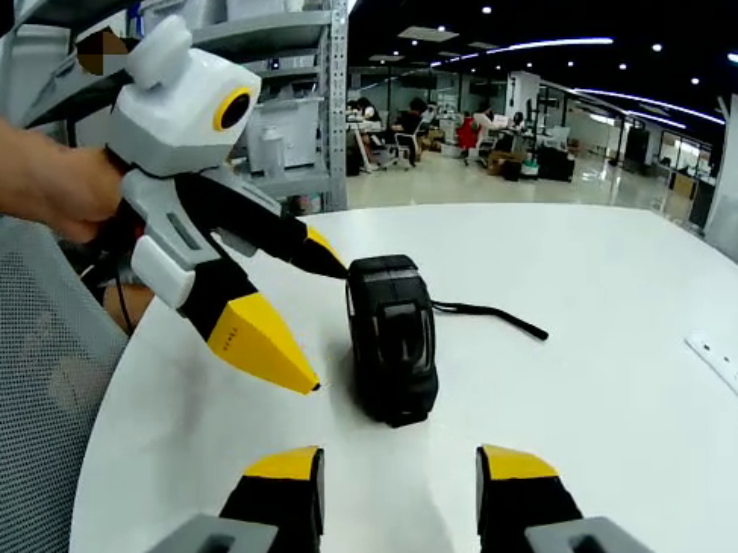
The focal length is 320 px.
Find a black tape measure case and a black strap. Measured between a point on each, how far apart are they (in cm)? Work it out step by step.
Black tape measure case: at (390, 303), depth: about 17.5 cm
Black strap: at (464, 309), depth: about 29.9 cm
Difference across the image: about 6.6 cm
Depth difference = 29.9 - 17.5 = 12.4 cm
Straight-line distance = sqrt(difference across the image^2 + depth difference^2) = sqrt(6.6^2 + 12.4^2) = 14.0 cm
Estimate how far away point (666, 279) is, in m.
0.384
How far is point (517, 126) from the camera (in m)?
4.762
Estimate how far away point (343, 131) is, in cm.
88.8
